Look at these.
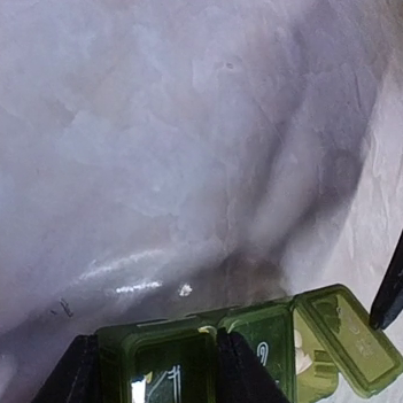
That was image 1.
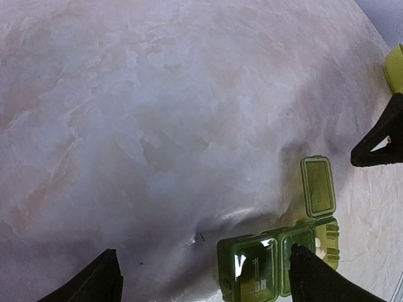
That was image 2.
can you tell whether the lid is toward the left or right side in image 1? Right.
